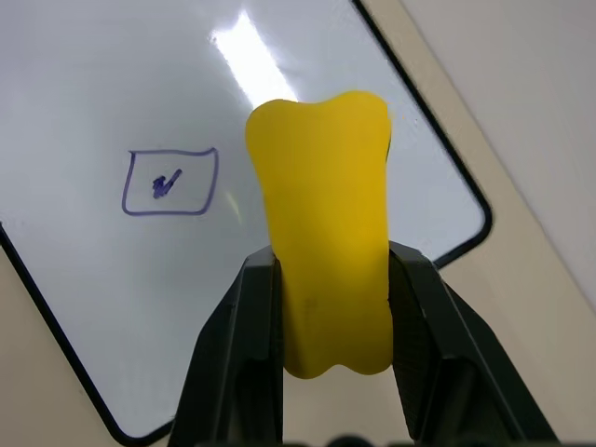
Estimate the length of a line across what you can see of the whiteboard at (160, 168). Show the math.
Real size ≈ 19.1 cm
Endpoints: (18, 252), (377, 42)
Apparent size = √((377 − 18)² + (252 − 42)²) = 416 px
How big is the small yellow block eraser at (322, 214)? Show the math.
Real size ≈ 5.9 cm
Endpoints: (316, 104), (332, 365)
Apparent size = √((332 − 316)² + (365 − 104)²) = 261 px
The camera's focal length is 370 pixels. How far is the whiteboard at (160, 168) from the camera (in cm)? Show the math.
Depth = focal length × real size / apparent size = 370 × 19.1 / 416 = 17.0 cm
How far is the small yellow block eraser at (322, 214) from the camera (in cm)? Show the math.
Depth = focal length × real size / apparent size = 370 × 5.9 / 261 = 8.4 cm
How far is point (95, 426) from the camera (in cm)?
16.8
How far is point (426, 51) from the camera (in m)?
0.173
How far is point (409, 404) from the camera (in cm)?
7.2
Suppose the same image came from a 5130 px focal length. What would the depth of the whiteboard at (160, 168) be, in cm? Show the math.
Depth = focal length × real size / apparent size = 5130 × 19.1 / 416 = 235.5 cm
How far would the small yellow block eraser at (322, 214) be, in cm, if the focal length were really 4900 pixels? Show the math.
Depth = focal length × real size / apparent size = 4900 × 5.9 / 261 = 110.8 cm
